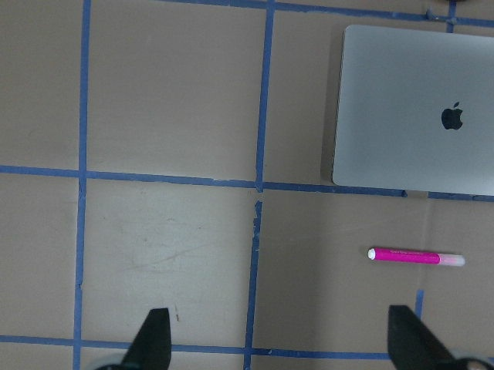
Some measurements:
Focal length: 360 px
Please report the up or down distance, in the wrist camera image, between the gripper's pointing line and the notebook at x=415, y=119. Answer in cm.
11.0 centimetres up.
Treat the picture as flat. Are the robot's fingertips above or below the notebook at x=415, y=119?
Below.
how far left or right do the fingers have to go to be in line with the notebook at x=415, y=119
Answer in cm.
20.9 centimetres to the right.
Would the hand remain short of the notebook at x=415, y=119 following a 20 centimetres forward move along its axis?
Yes.
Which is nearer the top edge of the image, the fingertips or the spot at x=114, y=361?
The fingertips.
